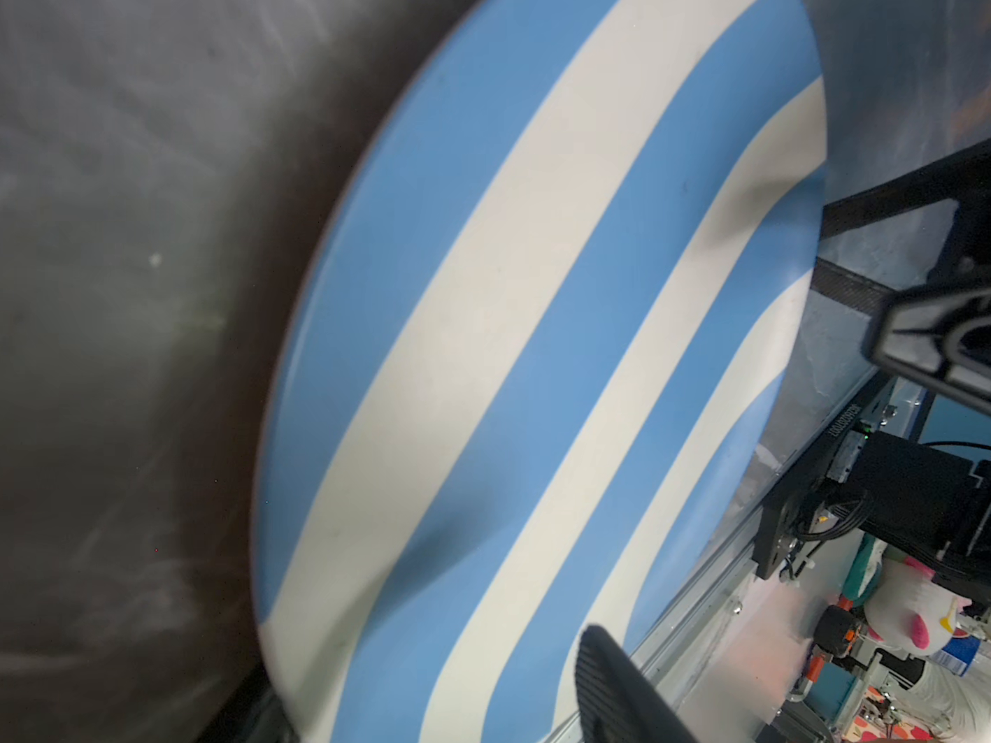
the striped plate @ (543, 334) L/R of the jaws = right
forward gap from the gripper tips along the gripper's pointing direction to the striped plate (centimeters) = 2.5
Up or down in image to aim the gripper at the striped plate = up
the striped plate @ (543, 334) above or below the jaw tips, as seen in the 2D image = above
